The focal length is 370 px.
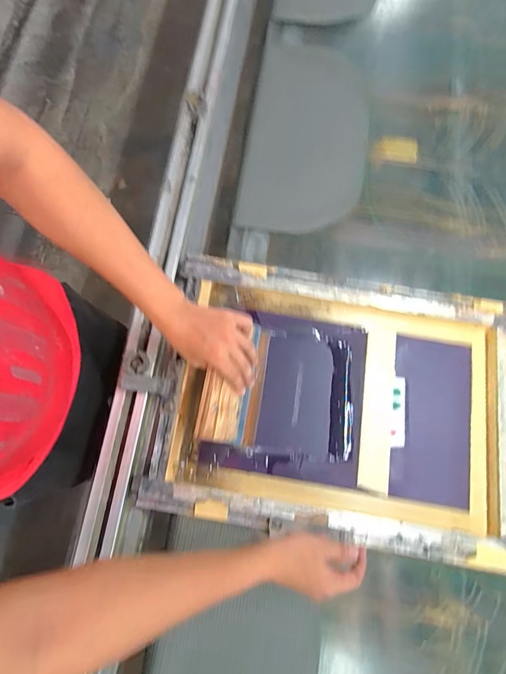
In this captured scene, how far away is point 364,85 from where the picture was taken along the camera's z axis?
0.757m

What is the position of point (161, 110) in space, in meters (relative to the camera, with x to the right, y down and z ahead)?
(-0.391, -0.969, 1.595)

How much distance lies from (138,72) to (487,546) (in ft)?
6.591

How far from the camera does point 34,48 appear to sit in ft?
5.342

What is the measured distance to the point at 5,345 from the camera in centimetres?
32.7

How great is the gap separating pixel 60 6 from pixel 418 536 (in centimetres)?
238.9

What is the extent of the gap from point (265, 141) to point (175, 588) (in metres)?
0.746

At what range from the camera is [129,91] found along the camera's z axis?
1.622 m

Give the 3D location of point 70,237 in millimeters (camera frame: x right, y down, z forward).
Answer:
(-193, -105, 389)

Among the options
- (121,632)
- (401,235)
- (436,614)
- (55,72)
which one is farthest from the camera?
(55,72)

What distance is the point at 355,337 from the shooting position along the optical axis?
0.632 meters

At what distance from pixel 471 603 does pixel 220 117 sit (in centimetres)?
90.1

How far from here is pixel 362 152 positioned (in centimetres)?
72.7

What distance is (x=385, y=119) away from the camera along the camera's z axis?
740 millimetres

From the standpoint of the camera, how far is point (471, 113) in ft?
2.437

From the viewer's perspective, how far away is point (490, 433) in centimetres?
57.8

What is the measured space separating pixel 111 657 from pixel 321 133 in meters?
0.836

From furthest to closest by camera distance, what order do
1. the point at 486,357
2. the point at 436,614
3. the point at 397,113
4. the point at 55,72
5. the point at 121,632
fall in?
1. the point at 55,72
2. the point at 397,113
3. the point at 486,357
4. the point at 436,614
5. the point at 121,632

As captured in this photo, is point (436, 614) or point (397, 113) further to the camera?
point (397, 113)

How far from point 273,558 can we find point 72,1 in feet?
7.641

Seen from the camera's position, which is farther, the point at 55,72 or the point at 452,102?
the point at 55,72

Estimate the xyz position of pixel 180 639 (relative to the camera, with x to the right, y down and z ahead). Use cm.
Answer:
(-18.8, 78.6, 96.1)

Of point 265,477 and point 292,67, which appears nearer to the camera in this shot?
point 265,477
